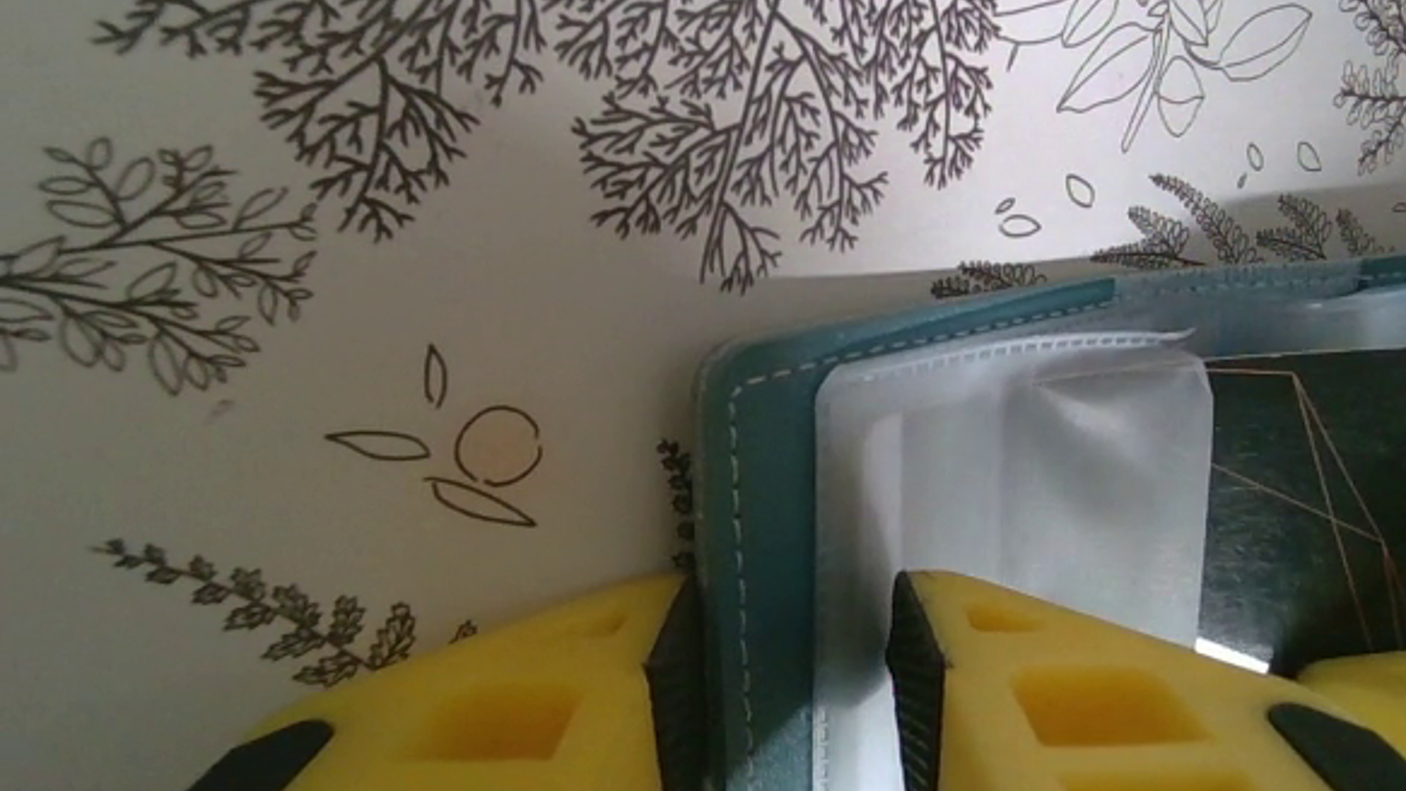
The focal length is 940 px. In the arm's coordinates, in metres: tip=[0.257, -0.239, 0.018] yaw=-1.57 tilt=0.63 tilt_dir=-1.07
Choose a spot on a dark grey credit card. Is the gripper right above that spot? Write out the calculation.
Dark grey credit card: at (1315, 497)
Going straight down, the gripper lands at: (798, 613)
Offset right in the picture: about 0.069 m
Offset up in the picture: about 0.000 m
Picture right, in the arm's axes = (cos(yaw), sin(yaw)) = (cos(-1.57), sin(-1.57)) = (0.001, -1.000)
Picture up, in the arm's axes = (-sin(yaw), cos(yaw)) = (1.000, 0.001)
Move = offset right * picture right + offset up * picture up = 0.069 * (0.001, -1.000) + 0.000 * (1.000, 0.001) = (0.000, -0.069) m
Goal = tip + move = (0.257, -0.239) + (0.000, -0.069) = (0.257, -0.308) m
Length of the move = sqrt(0.000^2 + (-0.069)^2) = 0.069 m
Lined up (within 0.02 m)? 0.069 >= 0.02, so no
